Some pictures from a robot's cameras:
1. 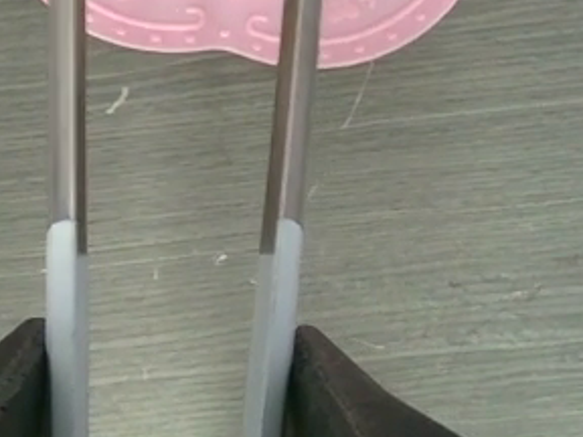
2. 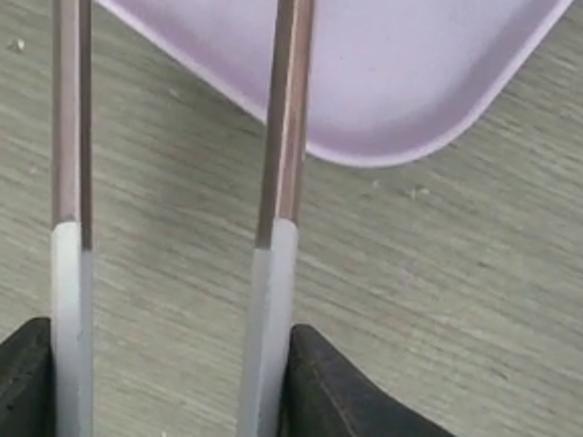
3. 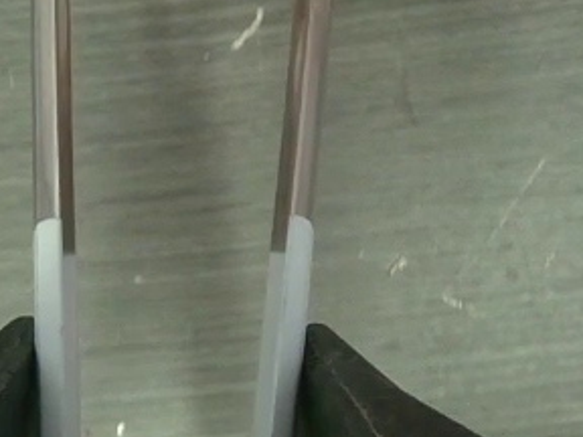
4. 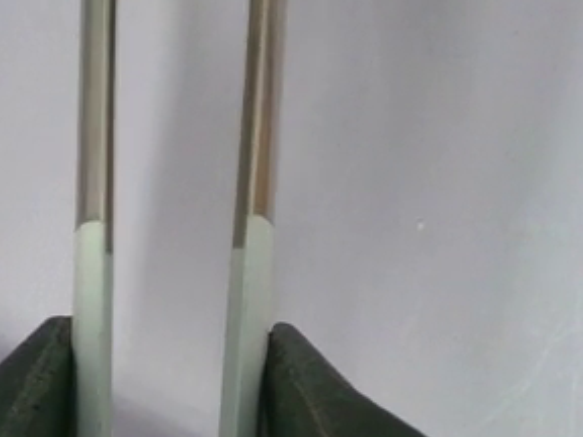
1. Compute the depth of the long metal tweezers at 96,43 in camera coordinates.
20.5 cm.
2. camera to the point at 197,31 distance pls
20.5 cm.
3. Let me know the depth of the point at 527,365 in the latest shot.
20.9 cm.
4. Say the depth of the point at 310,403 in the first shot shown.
11.9 cm.
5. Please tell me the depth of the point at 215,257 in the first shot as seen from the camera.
33.8 cm.
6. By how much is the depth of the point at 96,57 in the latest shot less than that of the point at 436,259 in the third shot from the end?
4.5 cm.
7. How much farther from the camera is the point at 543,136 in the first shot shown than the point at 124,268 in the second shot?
10.0 cm.
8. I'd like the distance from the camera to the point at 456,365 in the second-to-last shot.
23.6 cm.
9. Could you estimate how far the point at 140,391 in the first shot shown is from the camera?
33.6 cm.
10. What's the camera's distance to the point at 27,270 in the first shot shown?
33.2 cm.
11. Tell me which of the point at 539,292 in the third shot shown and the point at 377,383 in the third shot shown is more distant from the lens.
The point at 539,292 in the third shot shown.
